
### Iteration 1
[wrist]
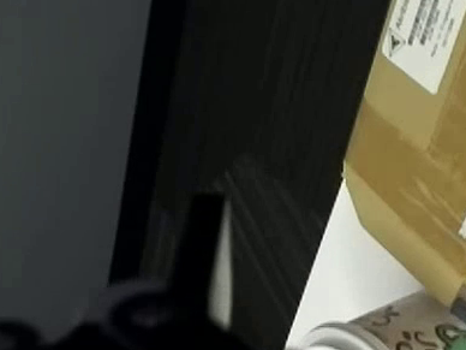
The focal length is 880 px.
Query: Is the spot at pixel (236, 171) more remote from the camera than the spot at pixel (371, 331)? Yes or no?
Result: yes

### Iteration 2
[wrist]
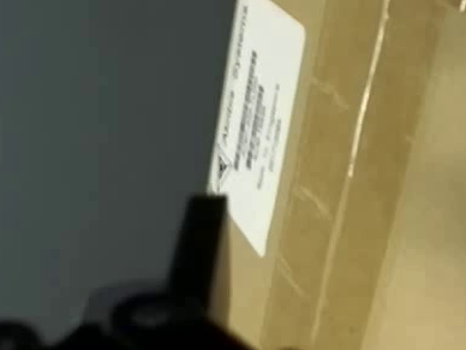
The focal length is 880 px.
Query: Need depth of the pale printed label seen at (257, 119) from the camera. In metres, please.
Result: 0.26 m
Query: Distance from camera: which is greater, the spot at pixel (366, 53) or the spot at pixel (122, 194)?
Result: the spot at pixel (122, 194)
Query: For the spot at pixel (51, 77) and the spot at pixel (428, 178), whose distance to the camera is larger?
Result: the spot at pixel (51, 77)
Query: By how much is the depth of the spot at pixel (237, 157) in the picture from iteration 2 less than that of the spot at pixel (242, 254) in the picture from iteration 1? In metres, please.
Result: 1.65 m
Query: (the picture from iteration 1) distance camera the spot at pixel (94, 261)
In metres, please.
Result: 2.14 m
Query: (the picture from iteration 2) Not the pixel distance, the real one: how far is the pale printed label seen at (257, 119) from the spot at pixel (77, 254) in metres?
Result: 1.37 m
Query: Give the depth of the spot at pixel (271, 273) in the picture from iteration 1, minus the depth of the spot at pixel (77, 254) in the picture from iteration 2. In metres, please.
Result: 0.27 m
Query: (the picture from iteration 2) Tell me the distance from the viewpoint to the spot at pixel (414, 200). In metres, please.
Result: 0.18 m
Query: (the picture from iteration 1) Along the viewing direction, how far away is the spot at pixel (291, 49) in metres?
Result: 1.65 m
